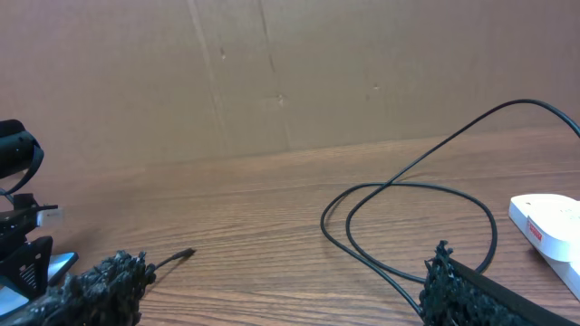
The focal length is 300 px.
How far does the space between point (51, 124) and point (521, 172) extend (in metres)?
1.027

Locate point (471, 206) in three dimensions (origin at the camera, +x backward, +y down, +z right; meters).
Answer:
(-0.378, 0.058, 0.238)

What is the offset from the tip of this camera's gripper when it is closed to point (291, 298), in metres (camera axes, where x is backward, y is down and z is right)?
(-0.212, 0.108, 0.004)

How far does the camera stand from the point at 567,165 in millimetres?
413

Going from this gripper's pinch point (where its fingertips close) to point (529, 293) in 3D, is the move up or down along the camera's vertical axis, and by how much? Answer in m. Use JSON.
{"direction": "down", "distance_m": 0.083}

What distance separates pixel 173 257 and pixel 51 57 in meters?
0.615

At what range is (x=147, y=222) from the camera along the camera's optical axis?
0.502m

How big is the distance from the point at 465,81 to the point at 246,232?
0.466 metres

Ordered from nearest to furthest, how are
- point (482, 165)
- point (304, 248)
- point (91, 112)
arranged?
point (304, 248) → point (482, 165) → point (91, 112)

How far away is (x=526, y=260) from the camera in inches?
11.46

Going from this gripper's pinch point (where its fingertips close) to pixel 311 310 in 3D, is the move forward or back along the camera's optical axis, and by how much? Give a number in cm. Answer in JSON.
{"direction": "forward", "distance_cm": 19.5}

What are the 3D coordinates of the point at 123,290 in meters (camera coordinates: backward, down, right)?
(-0.083, 0.037, -0.047)

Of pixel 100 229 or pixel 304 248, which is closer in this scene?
pixel 304 248

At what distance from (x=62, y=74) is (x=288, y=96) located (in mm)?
549

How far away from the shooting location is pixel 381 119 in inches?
23.15

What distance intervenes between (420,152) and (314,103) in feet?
0.738

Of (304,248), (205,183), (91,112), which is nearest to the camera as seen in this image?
(304,248)

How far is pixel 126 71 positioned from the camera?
2.152 feet

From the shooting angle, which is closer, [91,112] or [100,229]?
[100,229]

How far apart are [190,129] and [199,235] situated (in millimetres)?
323

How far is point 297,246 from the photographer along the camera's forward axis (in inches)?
14.74

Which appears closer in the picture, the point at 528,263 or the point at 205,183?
the point at 528,263

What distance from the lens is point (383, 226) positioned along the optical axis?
37.6cm

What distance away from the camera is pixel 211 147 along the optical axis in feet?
2.283

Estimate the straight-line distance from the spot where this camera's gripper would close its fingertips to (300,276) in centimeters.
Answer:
25.5

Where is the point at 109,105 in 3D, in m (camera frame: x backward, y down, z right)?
(-0.705, -0.136, -0.430)

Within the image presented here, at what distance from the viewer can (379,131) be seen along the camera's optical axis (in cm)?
59.9
